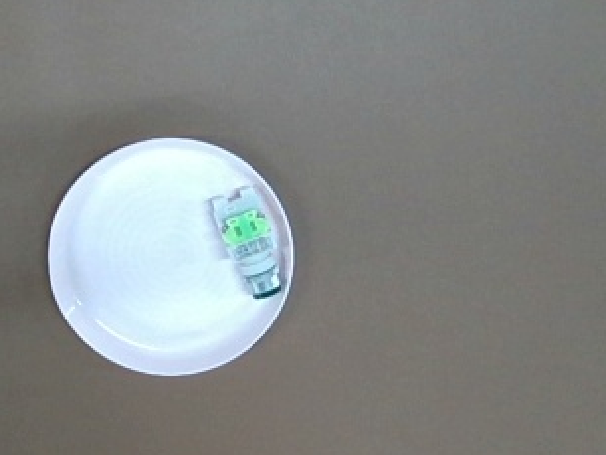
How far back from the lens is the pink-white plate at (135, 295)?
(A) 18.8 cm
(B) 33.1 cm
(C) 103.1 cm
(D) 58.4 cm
(D)
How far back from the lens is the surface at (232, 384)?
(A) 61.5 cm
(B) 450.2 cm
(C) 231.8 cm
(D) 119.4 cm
(A)
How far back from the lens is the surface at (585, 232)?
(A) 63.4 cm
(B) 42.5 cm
(A)
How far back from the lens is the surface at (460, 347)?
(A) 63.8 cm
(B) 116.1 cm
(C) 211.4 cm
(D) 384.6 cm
(A)
